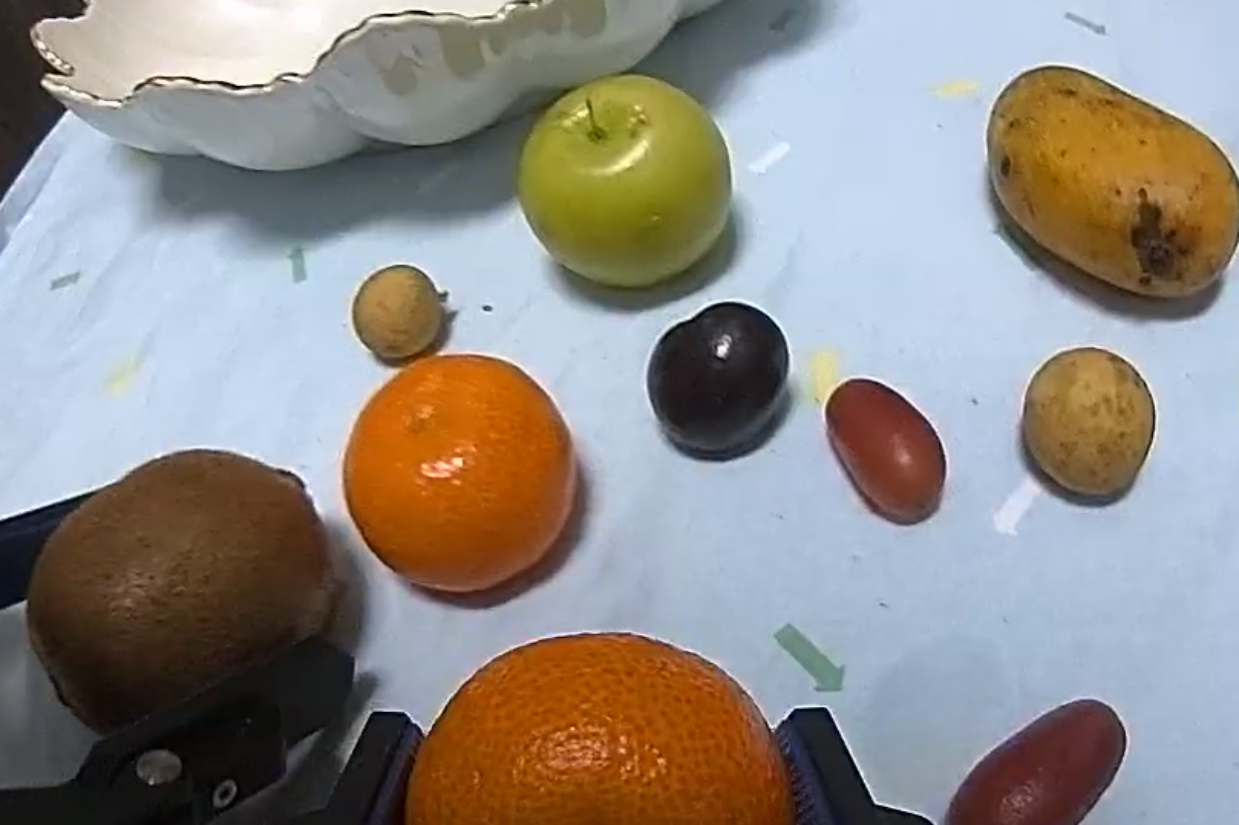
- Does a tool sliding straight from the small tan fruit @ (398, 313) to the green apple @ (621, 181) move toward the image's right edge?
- yes
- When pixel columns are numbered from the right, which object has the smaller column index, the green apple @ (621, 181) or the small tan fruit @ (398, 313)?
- the green apple
